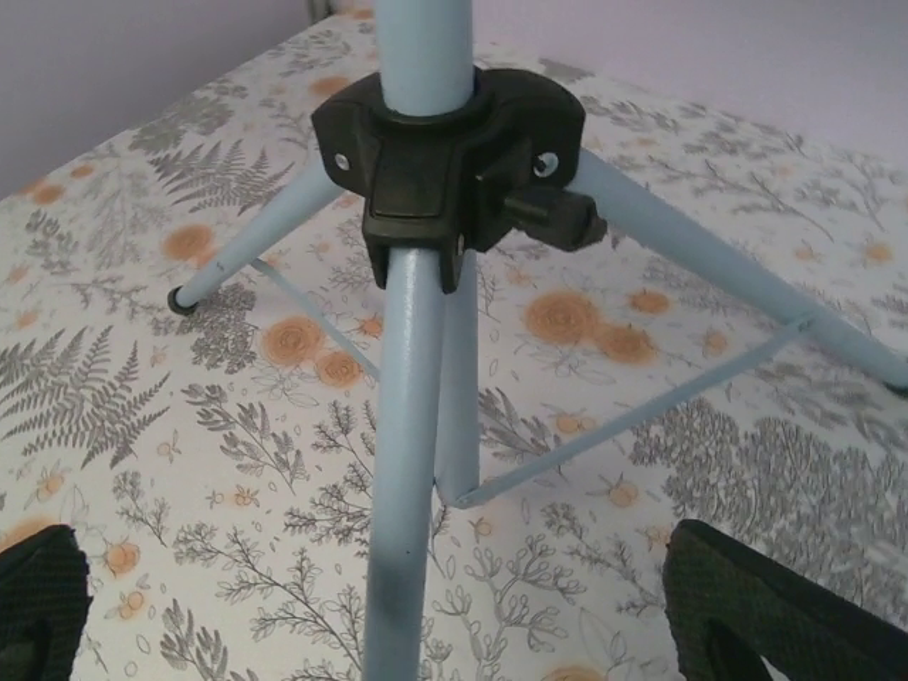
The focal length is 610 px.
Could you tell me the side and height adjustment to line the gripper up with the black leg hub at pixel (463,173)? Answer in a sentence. Move the gripper 1.7 cm right and 4.9 cm up.
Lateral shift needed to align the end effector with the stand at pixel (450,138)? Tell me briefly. Should be 1.4 cm right.
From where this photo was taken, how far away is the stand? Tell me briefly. 13.1 cm or so.
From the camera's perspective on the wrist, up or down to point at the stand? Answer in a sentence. Go up.
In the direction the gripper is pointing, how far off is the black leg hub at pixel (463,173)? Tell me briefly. 6.0 cm.
